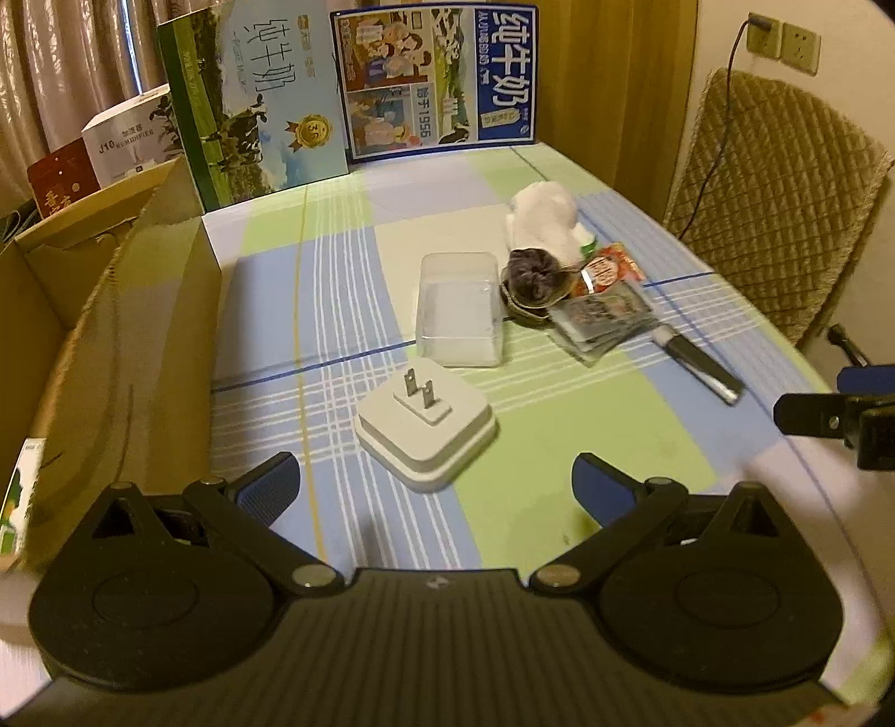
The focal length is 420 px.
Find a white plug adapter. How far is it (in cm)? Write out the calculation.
Pixel: (426, 426)
Opposite edges: (384, 381), (468, 465)
Size in the image = sqrt((468 - 384)**2 + (465 - 381)**2) = 119 px
Physical size ~ 6.5 cm
Distance from the camera = focal length * physical size / size in the image = 420 * 6.5 / 119 = 22.9 cm
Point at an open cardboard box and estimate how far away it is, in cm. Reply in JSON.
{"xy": [84, 312], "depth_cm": 12.1}
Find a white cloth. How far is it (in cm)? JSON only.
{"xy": [545, 215], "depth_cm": 33.2}
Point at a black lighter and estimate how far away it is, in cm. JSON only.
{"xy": [701, 364], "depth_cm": 25.2}
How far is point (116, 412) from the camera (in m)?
0.131
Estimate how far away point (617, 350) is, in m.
0.279
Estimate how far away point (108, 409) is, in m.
0.125
